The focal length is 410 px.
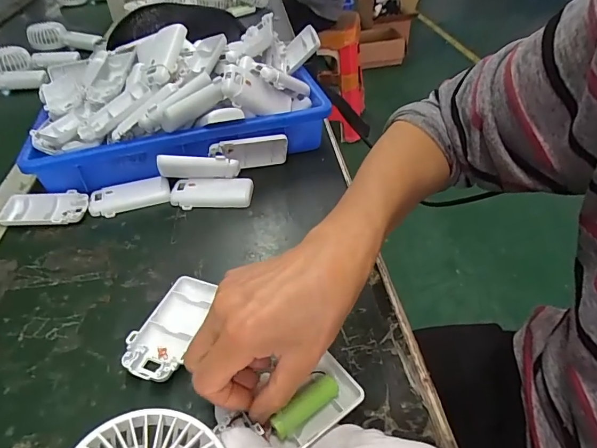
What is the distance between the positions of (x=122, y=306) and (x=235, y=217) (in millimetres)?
152

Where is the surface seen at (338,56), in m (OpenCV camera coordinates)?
(0.177, -0.754, 1.868)

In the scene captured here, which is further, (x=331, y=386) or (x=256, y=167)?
(x=256, y=167)

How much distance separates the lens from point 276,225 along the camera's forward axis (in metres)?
0.433

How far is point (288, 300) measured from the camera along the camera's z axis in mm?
226

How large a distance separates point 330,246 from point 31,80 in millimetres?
841

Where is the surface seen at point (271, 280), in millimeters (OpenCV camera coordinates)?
(-16, 33, 236)

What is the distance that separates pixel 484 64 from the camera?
1.064ft

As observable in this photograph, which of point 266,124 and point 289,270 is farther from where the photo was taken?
point 266,124

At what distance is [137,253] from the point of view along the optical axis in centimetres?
41.4

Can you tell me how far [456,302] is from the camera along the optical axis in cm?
130.9

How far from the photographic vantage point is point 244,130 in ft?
1.571

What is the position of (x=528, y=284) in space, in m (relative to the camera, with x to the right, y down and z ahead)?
(0.708, 0.187, 1.324)

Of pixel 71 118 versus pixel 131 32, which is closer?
pixel 71 118

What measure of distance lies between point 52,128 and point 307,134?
1.027 feet

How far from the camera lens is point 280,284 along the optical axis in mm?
232

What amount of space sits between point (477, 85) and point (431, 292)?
1.081 m

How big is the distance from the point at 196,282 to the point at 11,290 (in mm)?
191

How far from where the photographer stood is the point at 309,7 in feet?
5.526

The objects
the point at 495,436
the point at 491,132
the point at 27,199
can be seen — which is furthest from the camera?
the point at 27,199

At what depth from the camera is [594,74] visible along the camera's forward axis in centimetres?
23.7

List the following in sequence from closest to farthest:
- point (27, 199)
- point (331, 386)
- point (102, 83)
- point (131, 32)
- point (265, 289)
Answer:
point (265, 289) < point (331, 386) < point (27, 199) < point (102, 83) < point (131, 32)

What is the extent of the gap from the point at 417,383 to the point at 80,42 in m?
1.104
